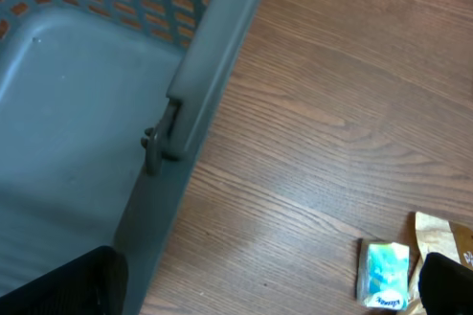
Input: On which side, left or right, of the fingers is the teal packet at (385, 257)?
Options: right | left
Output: right
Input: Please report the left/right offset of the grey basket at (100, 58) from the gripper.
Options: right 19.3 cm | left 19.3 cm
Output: left 19.3 cm
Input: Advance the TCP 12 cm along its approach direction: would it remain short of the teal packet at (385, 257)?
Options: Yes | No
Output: Yes
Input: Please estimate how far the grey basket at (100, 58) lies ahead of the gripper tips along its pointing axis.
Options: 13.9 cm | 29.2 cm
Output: 29.2 cm
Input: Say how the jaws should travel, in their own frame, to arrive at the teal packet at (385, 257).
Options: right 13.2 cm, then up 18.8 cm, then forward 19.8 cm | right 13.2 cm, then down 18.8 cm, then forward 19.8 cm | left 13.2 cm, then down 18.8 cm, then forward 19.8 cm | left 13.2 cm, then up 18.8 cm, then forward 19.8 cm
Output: right 13.2 cm, then down 18.8 cm, then forward 19.8 cm
